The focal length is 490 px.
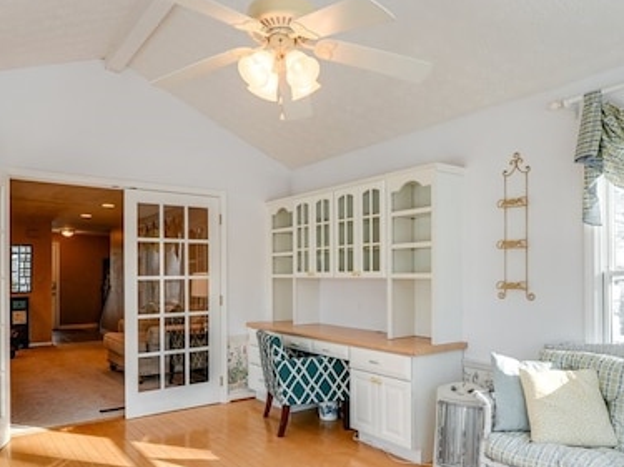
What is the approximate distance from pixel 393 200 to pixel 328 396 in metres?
1.63

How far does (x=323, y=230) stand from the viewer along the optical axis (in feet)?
14.8

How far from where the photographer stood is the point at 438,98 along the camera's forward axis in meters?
3.69

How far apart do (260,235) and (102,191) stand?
2.13 m

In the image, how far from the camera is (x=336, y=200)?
437 cm

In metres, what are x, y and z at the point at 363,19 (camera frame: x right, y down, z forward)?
(0.17, -0.69, 1.67)

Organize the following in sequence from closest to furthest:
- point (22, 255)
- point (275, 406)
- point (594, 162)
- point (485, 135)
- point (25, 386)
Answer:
1. point (594, 162)
2. point (485, 135)
3. point (275, 406)
4. point (25, 386)
5. point (22, 255)

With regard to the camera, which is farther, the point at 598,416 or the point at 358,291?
the point at 358,291

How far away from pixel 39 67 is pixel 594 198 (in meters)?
4.24

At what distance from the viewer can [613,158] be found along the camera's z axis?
2835 millimetres

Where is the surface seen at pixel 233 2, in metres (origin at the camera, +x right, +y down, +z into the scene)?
(-0.50, -1.46, 3.26)

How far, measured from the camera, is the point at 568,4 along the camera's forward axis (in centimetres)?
262

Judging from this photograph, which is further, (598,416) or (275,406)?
(275,406)

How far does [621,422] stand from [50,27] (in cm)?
422

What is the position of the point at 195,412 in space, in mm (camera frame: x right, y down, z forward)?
(-1097, 1699, 4446)

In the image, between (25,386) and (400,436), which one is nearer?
(400,436)

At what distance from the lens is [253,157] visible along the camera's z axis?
17.3ft

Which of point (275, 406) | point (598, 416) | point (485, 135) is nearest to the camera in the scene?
point (598, 416)

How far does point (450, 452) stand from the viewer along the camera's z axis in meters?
2.95

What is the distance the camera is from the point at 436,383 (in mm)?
3433

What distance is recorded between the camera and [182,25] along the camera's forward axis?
3683mm

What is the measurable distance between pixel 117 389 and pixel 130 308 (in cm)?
162

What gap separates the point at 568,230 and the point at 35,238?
30.6 feet
